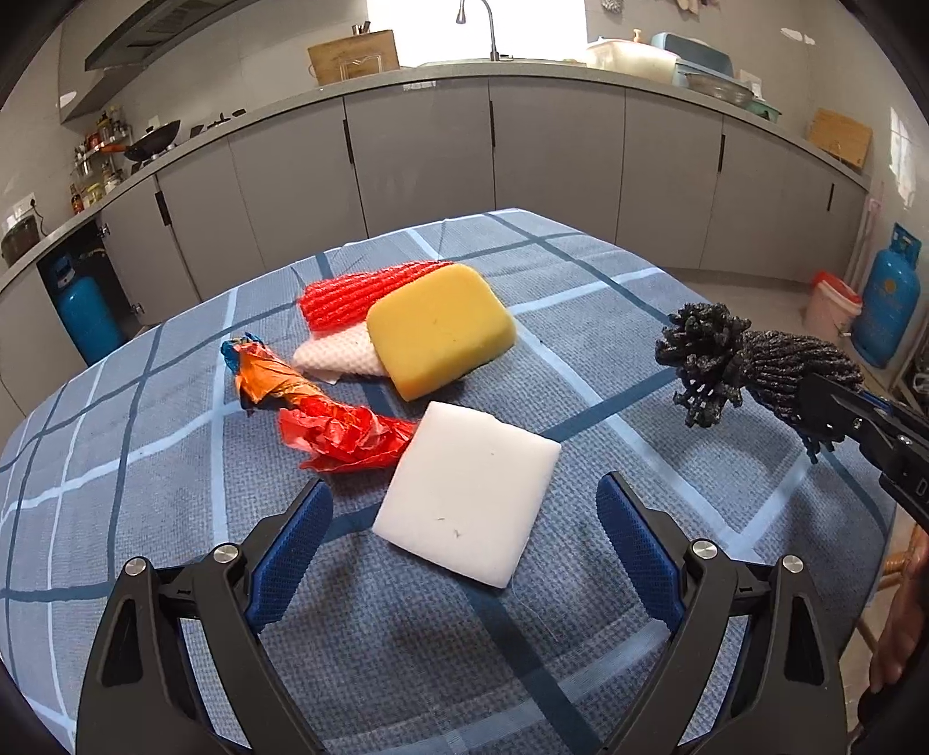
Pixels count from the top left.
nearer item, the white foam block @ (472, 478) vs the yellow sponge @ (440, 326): the white foam block
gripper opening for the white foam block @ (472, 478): 0.053 metres
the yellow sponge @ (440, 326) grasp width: 0.067 metres
